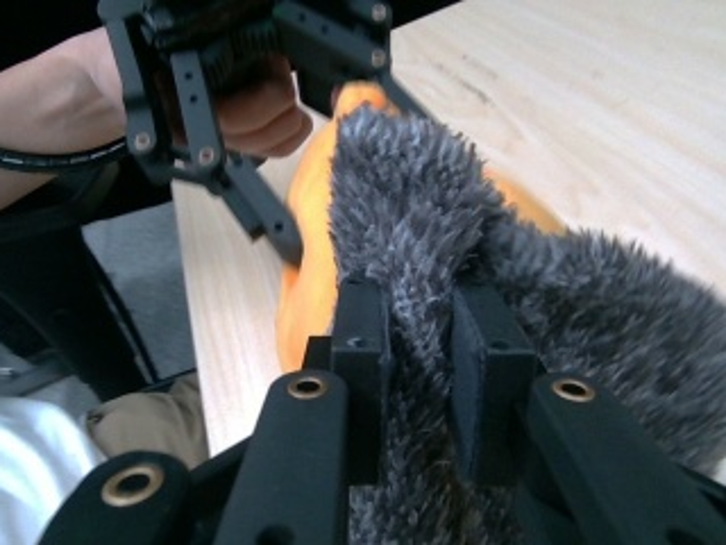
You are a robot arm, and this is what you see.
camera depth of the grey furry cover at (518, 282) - 0.093 metres.
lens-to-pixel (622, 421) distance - 0.060 metres.
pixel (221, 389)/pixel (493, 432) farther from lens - Pixel (221, 389).
